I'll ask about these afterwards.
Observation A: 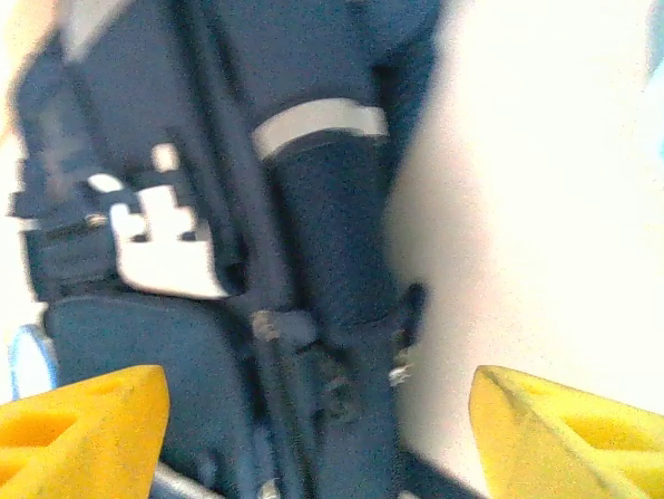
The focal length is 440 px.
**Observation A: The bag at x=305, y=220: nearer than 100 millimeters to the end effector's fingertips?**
Yes.

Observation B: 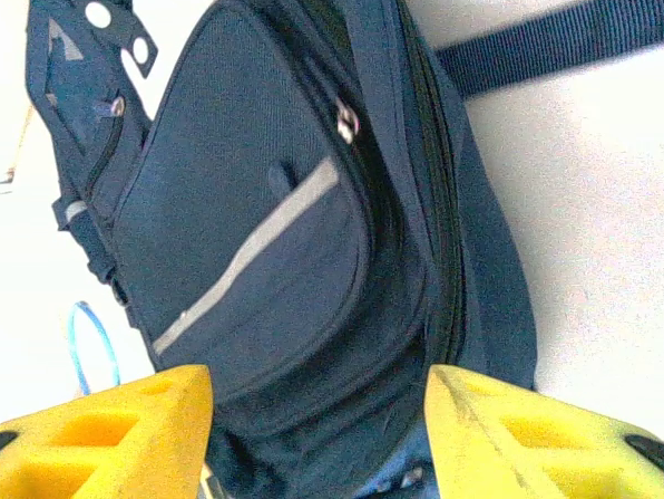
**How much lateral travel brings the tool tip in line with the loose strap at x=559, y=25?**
Close to 89 millimeters to the right.

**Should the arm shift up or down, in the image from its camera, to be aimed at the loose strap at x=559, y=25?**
Direction: up.

